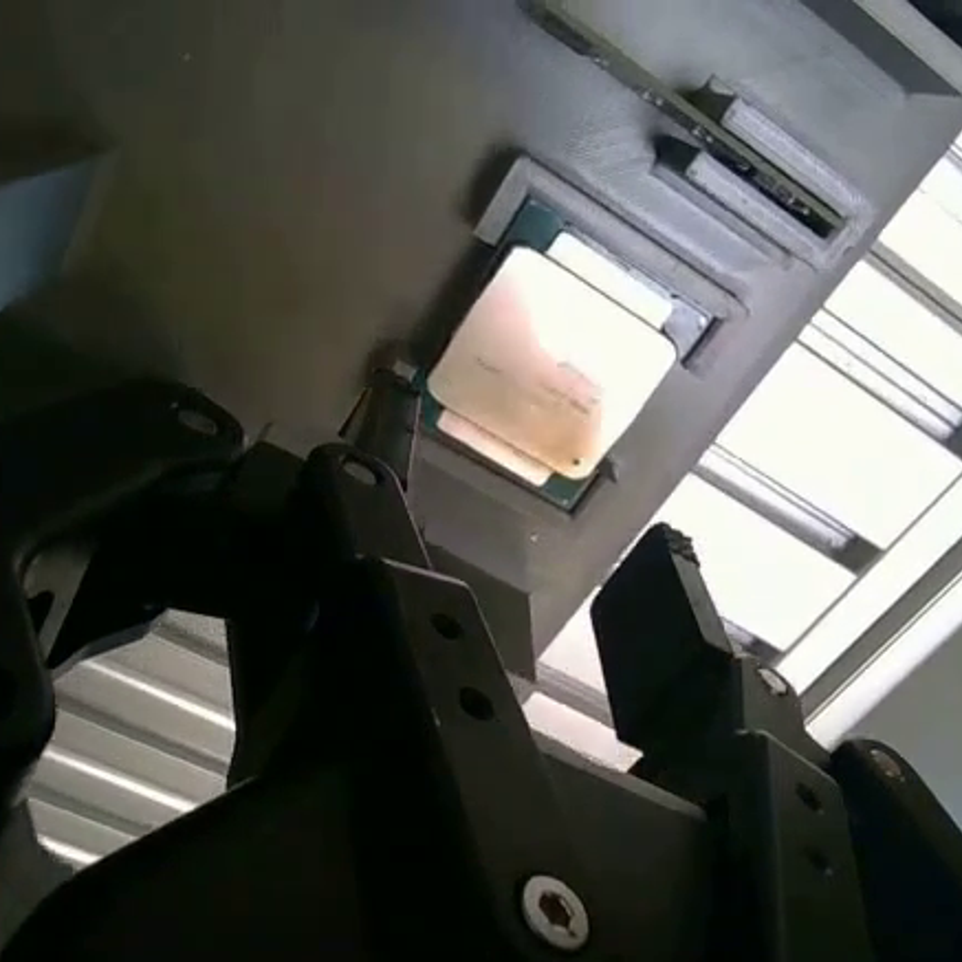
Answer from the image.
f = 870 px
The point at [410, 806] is 14 cm above the table.
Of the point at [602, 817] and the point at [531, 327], the point at [531, 327] is lower.
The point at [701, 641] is 9 cm above the table.
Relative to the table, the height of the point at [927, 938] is 14 cm.
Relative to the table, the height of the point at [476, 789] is 14 cm.
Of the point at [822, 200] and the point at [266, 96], the point at [822, 200] is higher.
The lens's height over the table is 19 cm.
